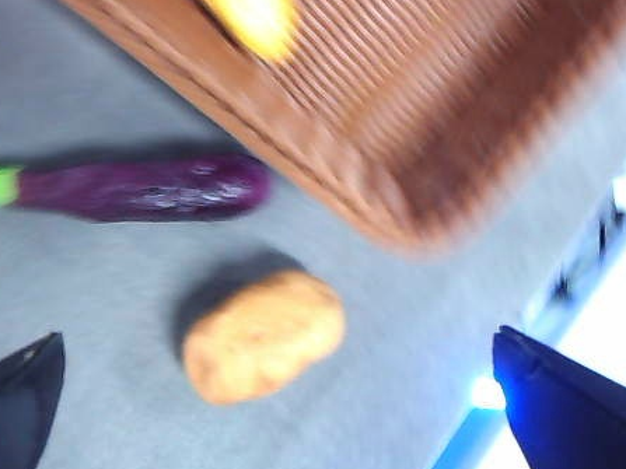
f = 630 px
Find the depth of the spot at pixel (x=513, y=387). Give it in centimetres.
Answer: 12.2 centimetres.
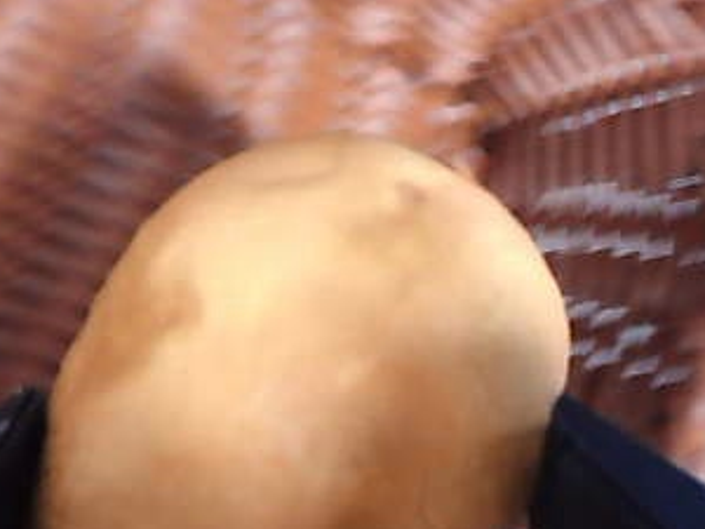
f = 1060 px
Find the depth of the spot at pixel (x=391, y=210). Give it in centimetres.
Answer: 11.6 centimetres.
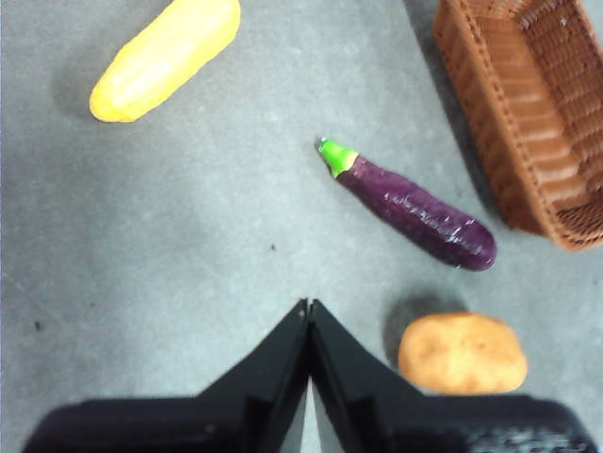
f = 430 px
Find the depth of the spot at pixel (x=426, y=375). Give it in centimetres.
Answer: 28.2 centimetres.
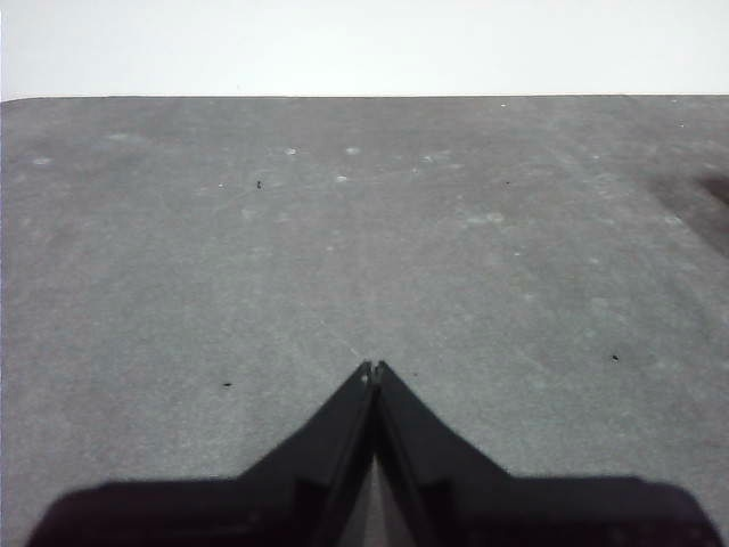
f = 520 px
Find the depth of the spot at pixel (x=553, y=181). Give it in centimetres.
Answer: 49.5 centimetres.
